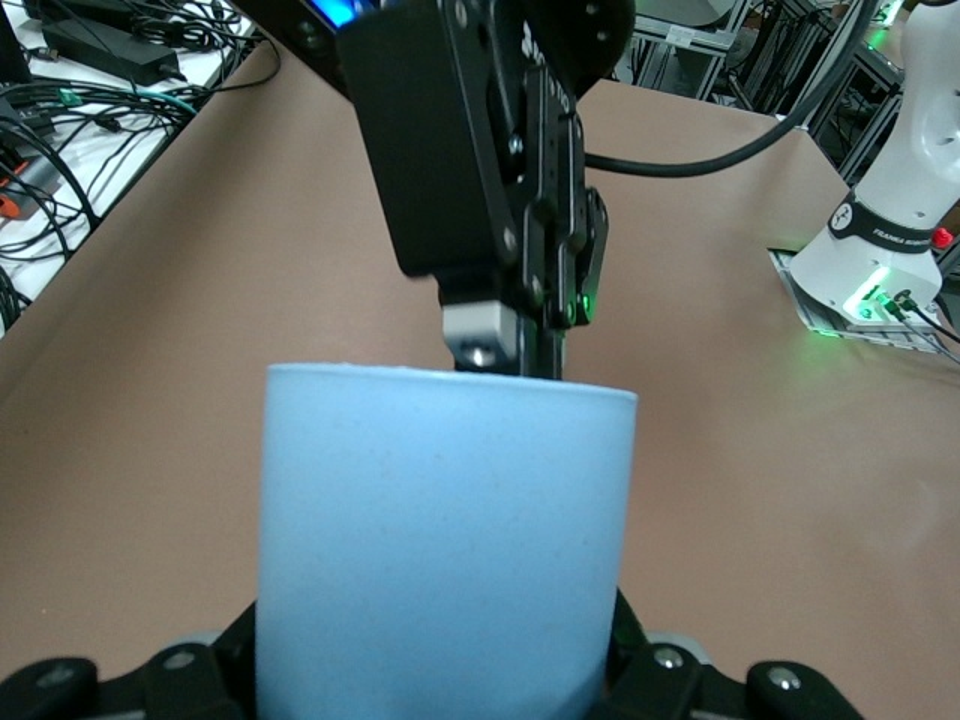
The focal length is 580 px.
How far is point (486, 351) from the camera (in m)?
0.165
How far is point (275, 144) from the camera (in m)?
0.887
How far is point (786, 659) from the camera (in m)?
0.484
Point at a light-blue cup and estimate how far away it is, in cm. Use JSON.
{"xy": [444, 510], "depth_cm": 9.2}
